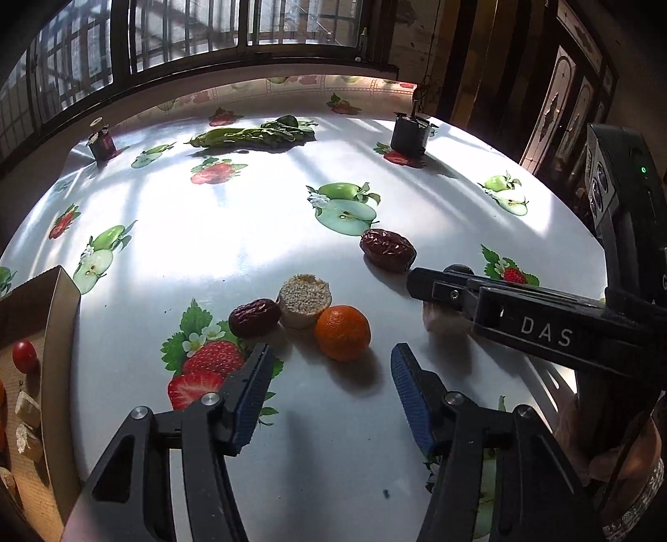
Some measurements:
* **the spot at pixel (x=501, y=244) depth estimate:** 9.4 in
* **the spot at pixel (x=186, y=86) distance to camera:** 28.8 in
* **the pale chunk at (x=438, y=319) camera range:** 5.9 in
